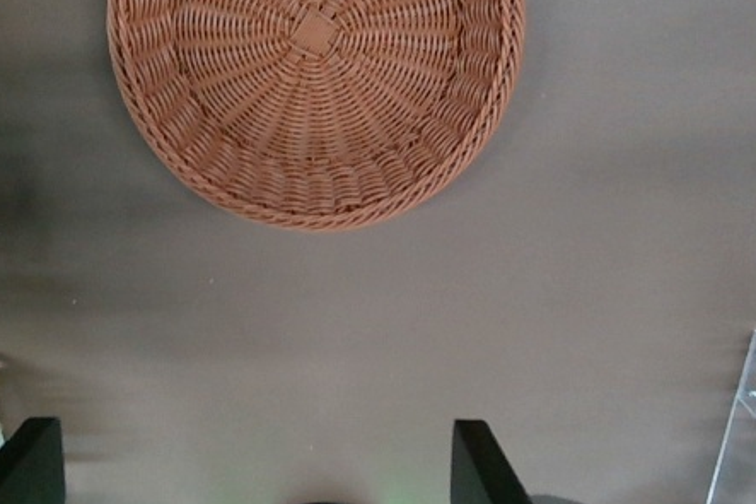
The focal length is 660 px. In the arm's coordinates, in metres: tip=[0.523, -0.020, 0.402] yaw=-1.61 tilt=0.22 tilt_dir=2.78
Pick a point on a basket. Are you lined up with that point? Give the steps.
Basket: pixel (318, 11)
Going straight down, the gripper lands at: (326, 103)
Offset right in the image ≈ -0.006 m
Offset up in the image ≈ 0.071 m
Image right, in the arm's axes = (cos(yaw), sin(yaw)) = (cos(-1.61), sin(-1.61)) = (-0.039, -0.999)
Image up, in the arm's axes = (-sin(yaw), cos(yaw)) = (0.999, -0.039)
Move = offset right × image right + offset up × image up = -0.006 × (-0.039, -0.999) + 0.071 × (0.999, -0.039) = (0.071, 0.003) m
Target = tip + move = (0.523, -0.020) + (0.071, 0.003) = (0.594, -0.017) m
Distance to move = √(0.071² + 0.003²) = 0.071 m
Lined up (within 0.02 m)? 0.071 ≥ 0.02, so no
